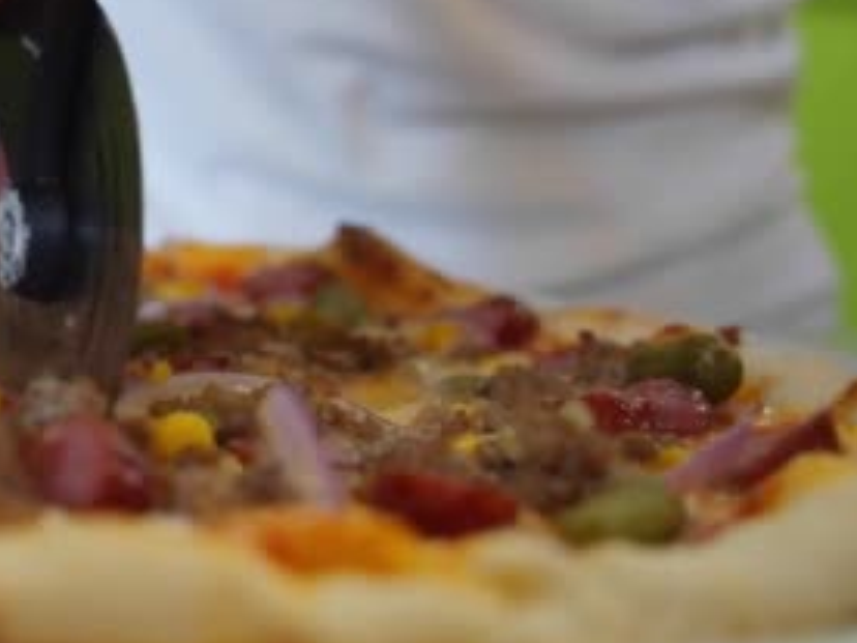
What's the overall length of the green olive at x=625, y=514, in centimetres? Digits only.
2.1
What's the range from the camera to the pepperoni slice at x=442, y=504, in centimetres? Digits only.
61.0
